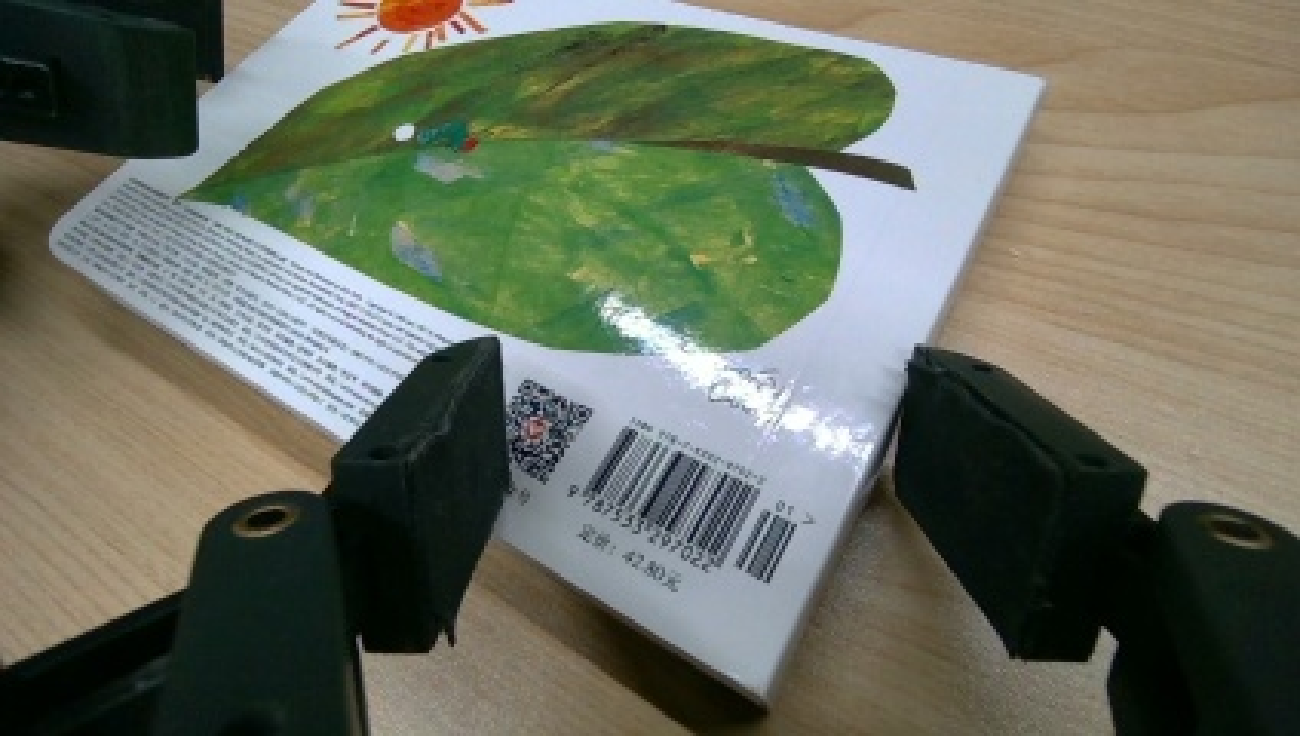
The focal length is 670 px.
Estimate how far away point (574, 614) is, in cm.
10.7
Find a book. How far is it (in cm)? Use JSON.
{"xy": [666, 191], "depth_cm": 12.2}
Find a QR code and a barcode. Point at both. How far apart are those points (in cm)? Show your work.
QR code: pixel (547, 418), depth: about 9.8 cm
Barcode: pixel (651, 483), depth: about 9.1 cm
Offset across the image: about 1.7 cm
Depth offset = 9.8 - 9.1 = 0.7 cm
Total distance = sqrt(offset across the image^2 + depth offset^2) = sqrt(1.7^2 + 0.7^2) = 1.8 cm
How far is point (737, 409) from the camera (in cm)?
9.4
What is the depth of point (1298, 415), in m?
0.107
